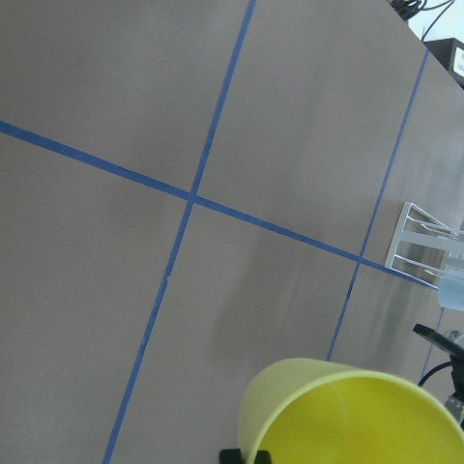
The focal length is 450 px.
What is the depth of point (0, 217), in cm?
42.1
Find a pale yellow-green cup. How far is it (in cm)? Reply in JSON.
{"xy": [310, 411], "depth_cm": 24.2}
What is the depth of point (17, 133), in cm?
41.6
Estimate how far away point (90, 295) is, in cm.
49.3
